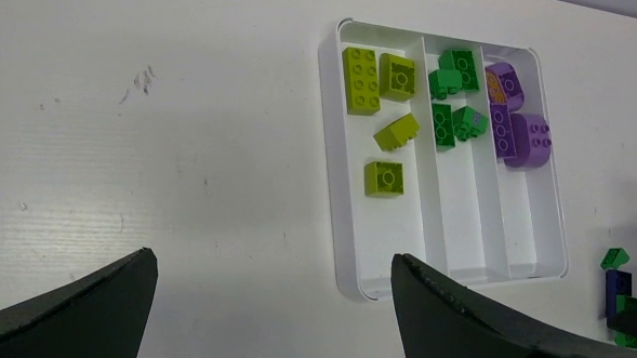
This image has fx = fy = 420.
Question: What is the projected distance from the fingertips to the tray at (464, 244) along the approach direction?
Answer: 18.6 cm

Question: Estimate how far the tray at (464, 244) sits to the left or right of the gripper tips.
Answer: right: 19.6 cm

